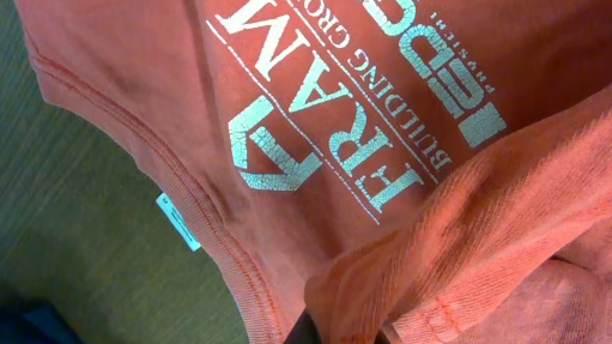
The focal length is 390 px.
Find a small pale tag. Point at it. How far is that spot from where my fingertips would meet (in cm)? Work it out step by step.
Where the fingertips would meet: pixel (336, 322), depth ≈ 9.5 cm
Small pale tag: pixel (177, 222), depth ≈ 20.2 cm
Ahead = object depth − fingertip depth = 20.2 − 9.5 = 10.7 cm
Right of the fingertips ≈ -8.4 cm
Down from the fingertips ≈ -1.4 cm
Distance = √(ahead² + right² + down²) = √(10.7² + (-8.4)² + (-1.4)²) = 13.7 cm
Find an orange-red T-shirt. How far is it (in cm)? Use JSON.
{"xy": [113, 50], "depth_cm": 18.0}
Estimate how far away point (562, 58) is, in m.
0.126
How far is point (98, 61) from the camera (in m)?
0.183
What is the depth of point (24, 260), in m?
0.255
